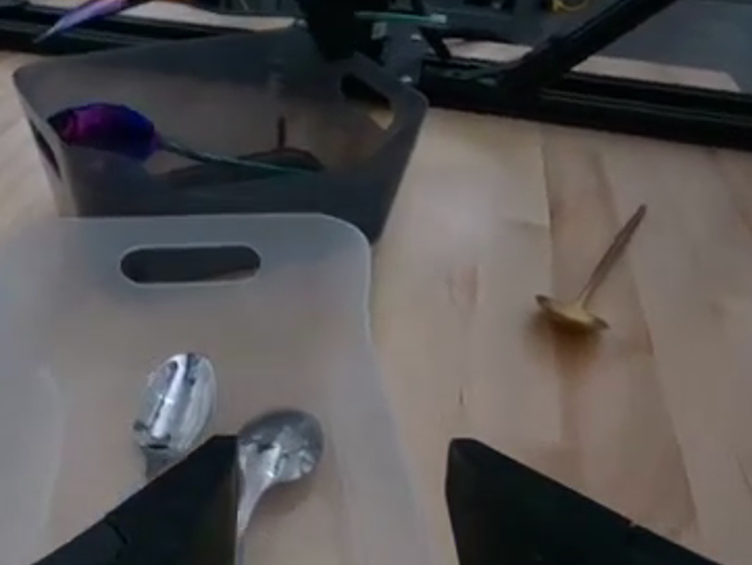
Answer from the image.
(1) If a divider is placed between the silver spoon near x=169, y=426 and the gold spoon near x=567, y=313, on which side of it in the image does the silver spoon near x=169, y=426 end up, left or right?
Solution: left
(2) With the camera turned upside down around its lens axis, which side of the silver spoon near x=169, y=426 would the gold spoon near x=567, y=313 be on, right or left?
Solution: left
